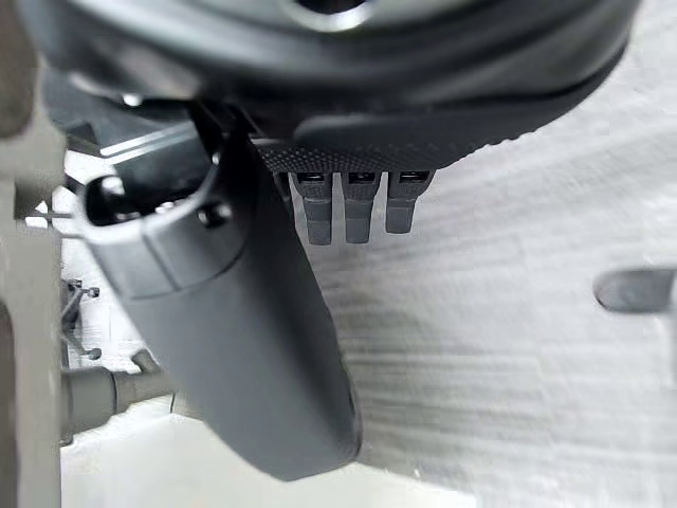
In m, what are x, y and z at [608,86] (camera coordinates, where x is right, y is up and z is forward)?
(0.423, 0.276, 0.506)

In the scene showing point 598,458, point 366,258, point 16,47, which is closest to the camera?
point 16,47

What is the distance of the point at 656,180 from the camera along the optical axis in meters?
0.472

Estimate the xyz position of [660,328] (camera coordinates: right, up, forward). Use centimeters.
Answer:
(46.8, -10.3, 46.8)

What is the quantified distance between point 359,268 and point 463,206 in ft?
0.893

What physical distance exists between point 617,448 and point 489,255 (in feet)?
1.166

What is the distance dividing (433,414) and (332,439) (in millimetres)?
662

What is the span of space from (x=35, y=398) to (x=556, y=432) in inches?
27.35

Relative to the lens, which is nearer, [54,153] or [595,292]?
[54,153]

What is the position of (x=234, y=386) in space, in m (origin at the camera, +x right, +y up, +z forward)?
(-0.023, -0.026, 0.066)

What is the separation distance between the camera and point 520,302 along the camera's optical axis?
22.58 inches

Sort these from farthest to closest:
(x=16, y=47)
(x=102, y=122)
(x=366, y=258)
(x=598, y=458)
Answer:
(x=366, y=258) > (x=598, y=458) > (x=16, y=47) > (x=102, y=122)

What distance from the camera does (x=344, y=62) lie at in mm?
43

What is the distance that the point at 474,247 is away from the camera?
61.8cm

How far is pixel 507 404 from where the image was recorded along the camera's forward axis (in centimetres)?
58.4

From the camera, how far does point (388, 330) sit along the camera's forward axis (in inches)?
28.24

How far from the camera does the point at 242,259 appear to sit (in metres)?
0.054

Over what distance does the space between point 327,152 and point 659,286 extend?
2.037ft

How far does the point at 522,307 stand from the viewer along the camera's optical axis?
572 millimetres

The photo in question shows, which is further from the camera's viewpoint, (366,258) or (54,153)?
(366,258)

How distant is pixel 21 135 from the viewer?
0.840 ft

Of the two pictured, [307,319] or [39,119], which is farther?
[39,119]
